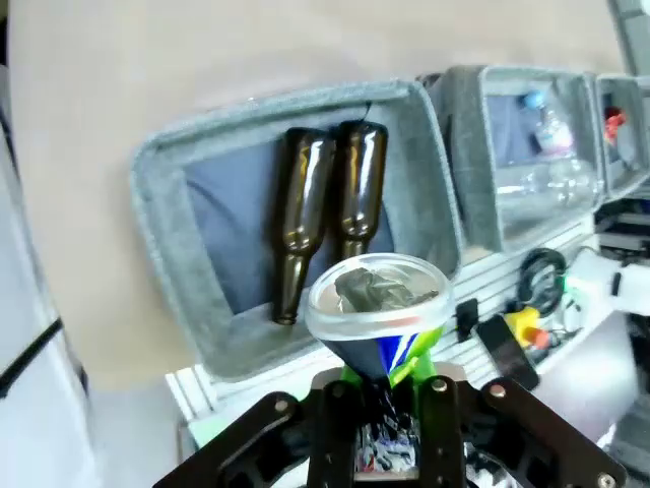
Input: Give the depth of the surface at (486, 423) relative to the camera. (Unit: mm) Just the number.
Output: 96
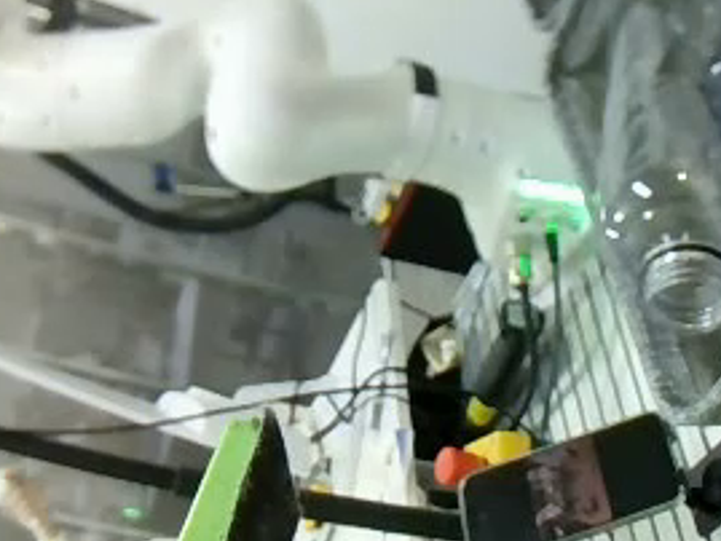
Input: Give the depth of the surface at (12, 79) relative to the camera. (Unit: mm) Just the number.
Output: 865
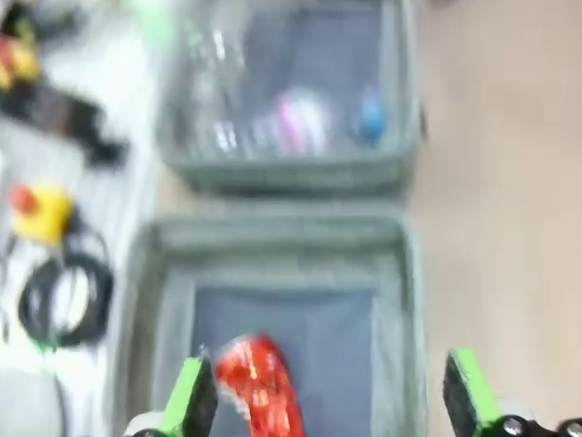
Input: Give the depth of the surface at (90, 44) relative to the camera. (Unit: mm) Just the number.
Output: 742
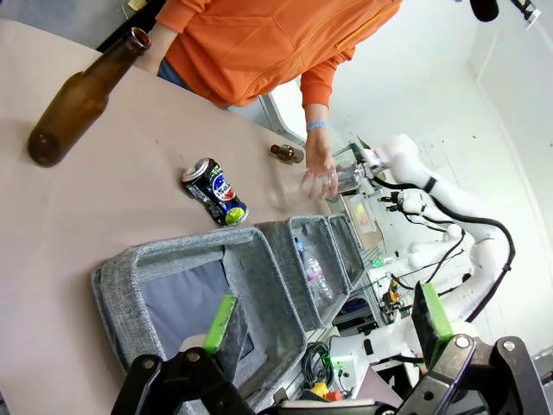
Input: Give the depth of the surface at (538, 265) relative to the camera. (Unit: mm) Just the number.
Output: 2523
